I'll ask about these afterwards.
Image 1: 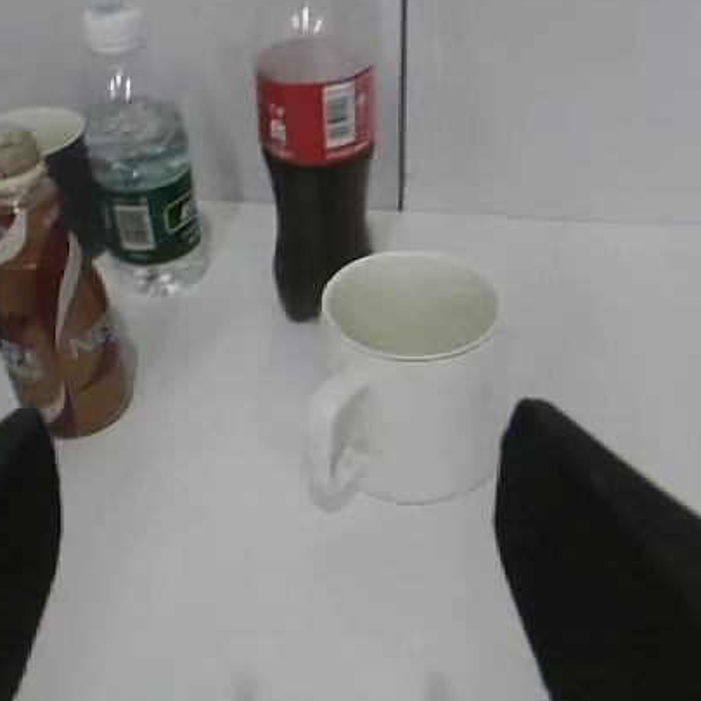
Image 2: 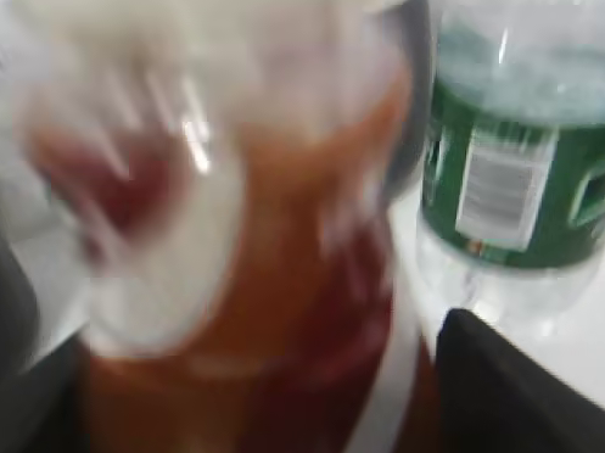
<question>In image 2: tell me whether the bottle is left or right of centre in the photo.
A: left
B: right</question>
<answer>B</answer>
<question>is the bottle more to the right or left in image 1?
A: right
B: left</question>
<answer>B</answer>
